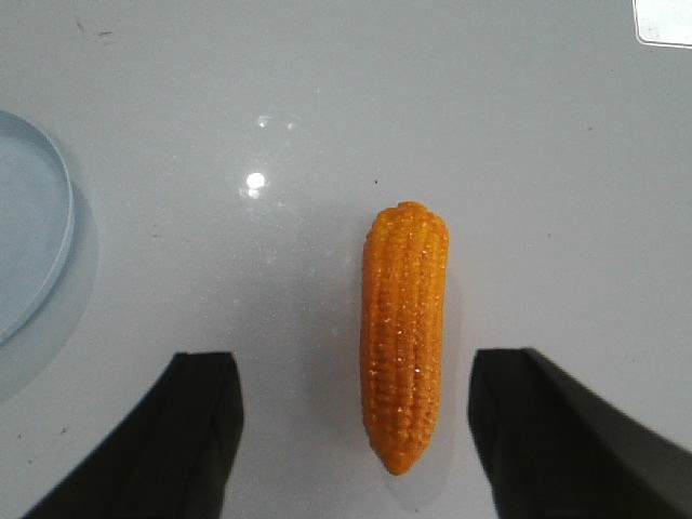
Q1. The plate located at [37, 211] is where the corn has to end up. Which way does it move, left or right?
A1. left

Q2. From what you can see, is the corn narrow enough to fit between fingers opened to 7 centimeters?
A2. yes

